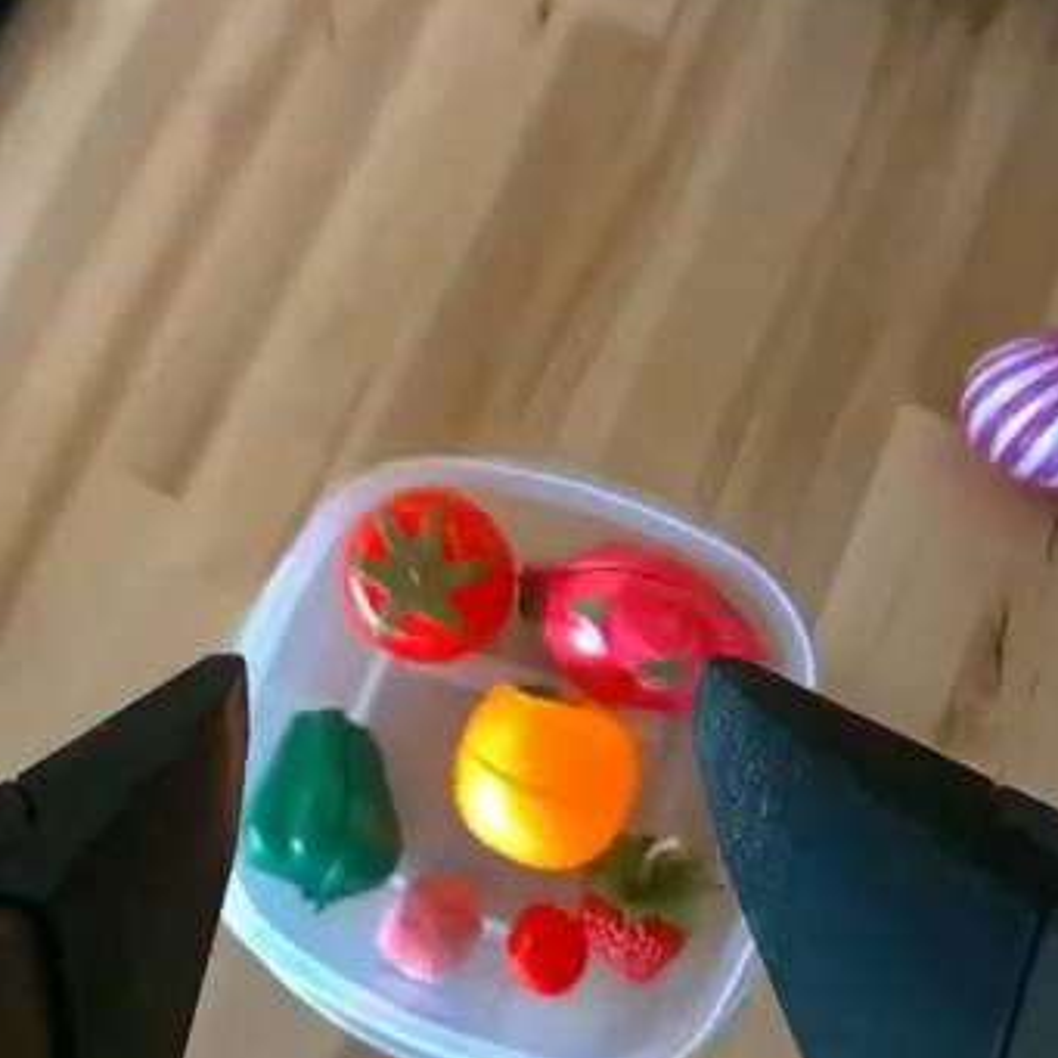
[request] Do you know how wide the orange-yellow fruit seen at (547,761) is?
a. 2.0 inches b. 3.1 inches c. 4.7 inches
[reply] a. 2.0 inches
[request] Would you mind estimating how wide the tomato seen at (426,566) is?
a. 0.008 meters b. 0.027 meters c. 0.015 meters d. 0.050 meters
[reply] d. 0.050 meters
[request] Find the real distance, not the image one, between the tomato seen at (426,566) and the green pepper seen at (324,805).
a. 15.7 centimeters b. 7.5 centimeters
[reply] b. 7.5 centimeters
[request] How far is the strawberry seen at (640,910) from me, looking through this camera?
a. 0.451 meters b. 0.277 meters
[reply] b. 0.277 meters
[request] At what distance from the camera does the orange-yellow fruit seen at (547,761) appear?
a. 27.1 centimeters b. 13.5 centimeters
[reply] a. 27.1 centimeters
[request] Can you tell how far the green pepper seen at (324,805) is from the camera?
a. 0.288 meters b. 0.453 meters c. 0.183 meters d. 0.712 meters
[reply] a. 0.288 meters
